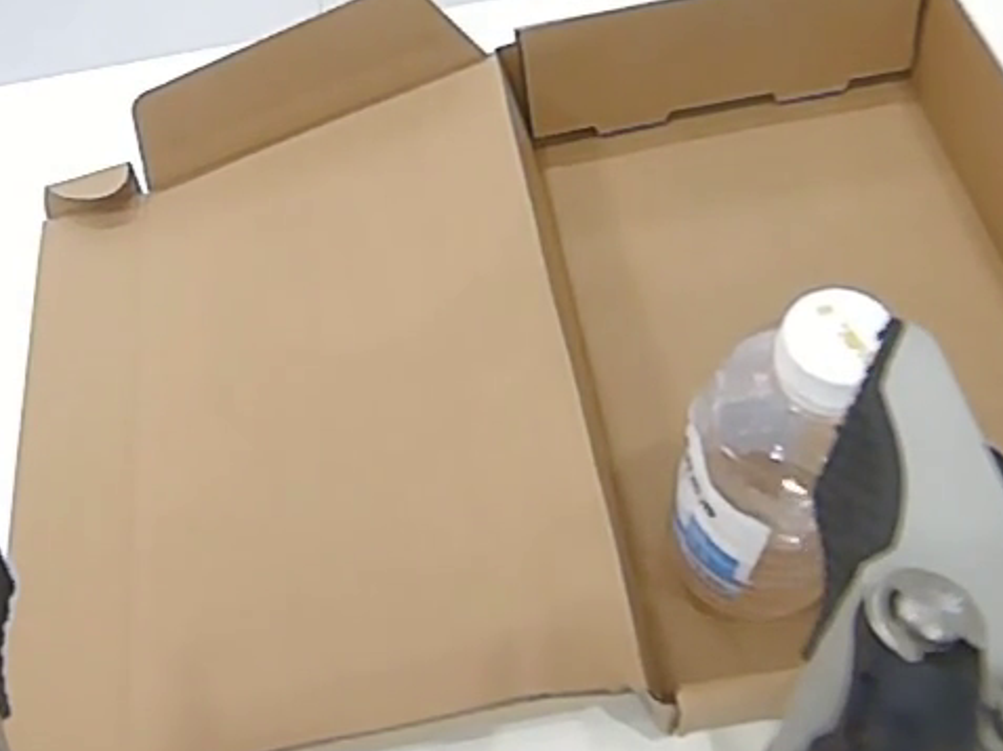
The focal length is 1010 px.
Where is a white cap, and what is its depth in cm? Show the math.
Pixel: (829, 339)
Endpoints: (798, 409), (847, 288)
Apparent size = √((847 - 798)² + (409 - 288)²) = 131 px
Actual size ≈ 3.5 cm
Depth = focal length · actual size / apparent size = 1010 · 3.5 / 131 = 27.0 cm
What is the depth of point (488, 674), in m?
0.35
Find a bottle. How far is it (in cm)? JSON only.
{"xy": [764, 423], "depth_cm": 29.4}
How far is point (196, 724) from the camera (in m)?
0.39
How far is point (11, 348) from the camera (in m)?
0.53
